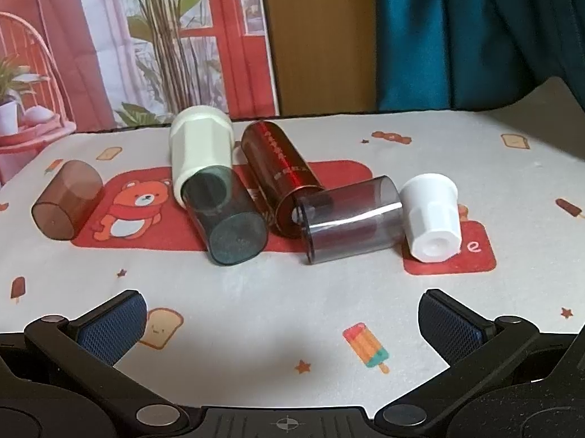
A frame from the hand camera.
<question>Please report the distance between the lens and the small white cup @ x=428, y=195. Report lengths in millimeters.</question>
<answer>372 millimeters</answer>
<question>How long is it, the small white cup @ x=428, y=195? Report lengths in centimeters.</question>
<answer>8.4 centimeters</answer>
